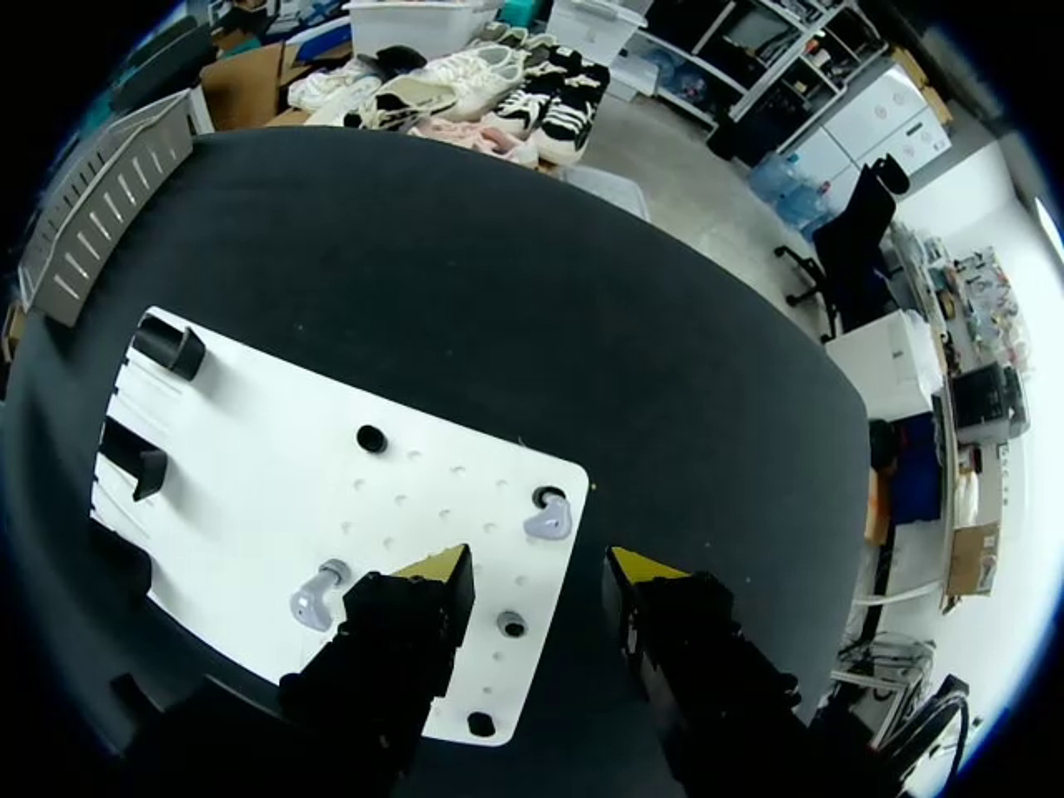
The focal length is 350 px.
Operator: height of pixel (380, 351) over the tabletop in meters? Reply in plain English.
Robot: Its height is 0.000 meters.
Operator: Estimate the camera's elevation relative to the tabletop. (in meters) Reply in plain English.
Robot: It's 0.162 meters up.
